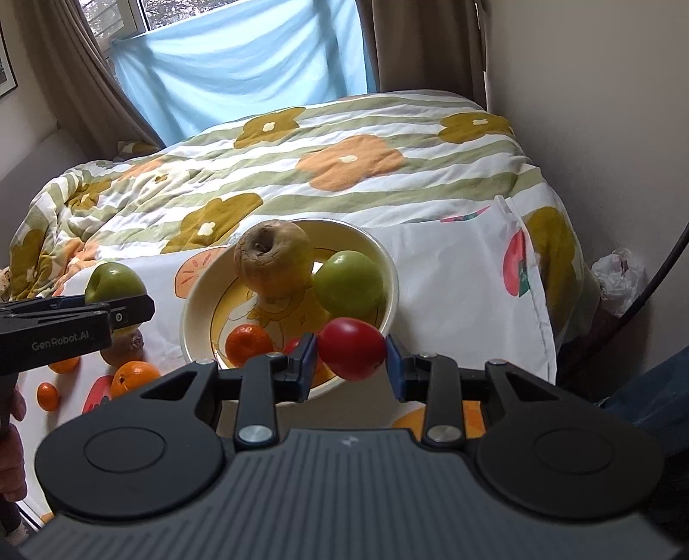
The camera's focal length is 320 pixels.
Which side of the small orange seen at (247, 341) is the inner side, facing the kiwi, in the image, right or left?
left
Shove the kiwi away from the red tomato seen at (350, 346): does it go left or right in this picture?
left
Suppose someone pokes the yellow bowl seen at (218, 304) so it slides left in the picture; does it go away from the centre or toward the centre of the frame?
away from the centre
